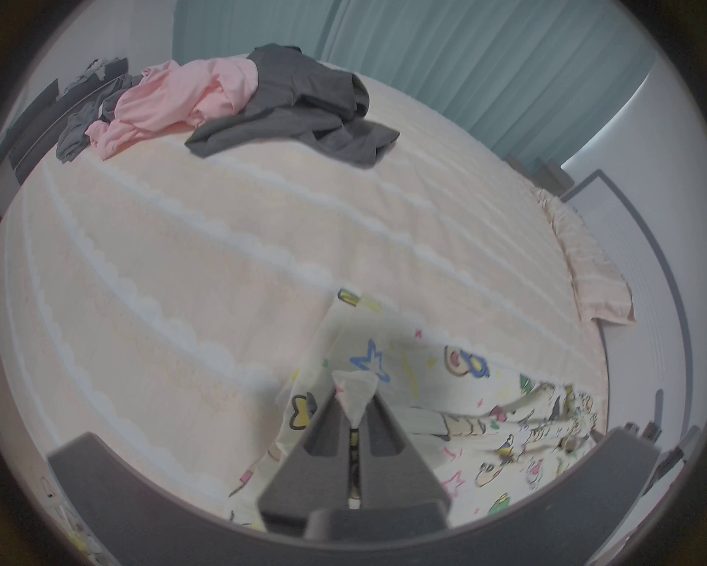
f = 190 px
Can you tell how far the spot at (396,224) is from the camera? 0.186m
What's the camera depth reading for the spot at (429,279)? 0.169m
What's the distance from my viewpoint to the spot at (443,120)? 0.632m
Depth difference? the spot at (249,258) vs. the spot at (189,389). 0.045m
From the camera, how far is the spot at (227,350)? 0.097m
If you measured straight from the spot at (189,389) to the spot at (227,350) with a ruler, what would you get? 0.034m
